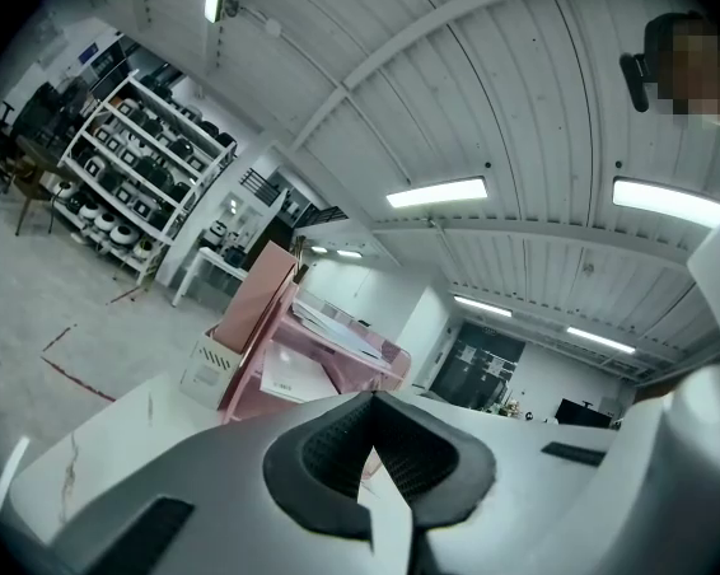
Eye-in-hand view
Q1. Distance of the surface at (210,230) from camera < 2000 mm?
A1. Nope.

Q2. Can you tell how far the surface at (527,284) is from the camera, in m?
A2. Looks like 2.552 m.

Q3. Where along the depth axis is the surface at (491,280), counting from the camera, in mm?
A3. 3122 mm, roughly.

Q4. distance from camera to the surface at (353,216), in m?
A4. 3.538 m from the camera.

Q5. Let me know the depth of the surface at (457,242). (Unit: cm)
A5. 284.2 cm.

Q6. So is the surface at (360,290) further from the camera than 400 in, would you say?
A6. Nope.

